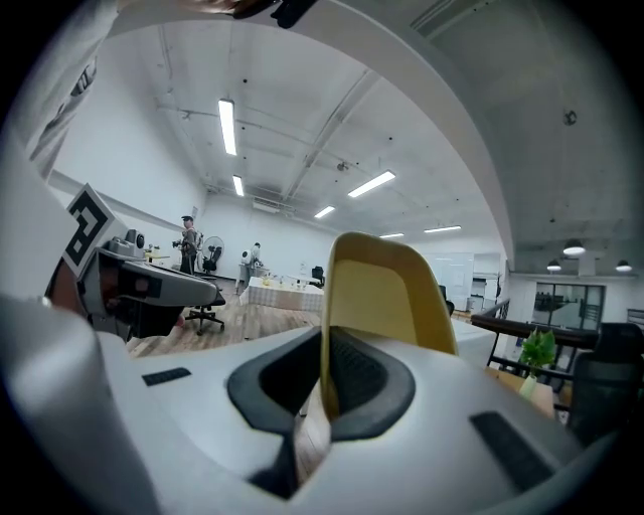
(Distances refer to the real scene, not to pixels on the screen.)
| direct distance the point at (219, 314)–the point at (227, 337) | 0.8 meters |
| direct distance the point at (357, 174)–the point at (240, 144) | 2.8 meters |
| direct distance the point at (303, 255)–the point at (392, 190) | 3.8 meters |
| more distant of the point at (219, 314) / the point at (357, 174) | the point at (357, 174) |
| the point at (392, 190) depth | 3.8 meters |
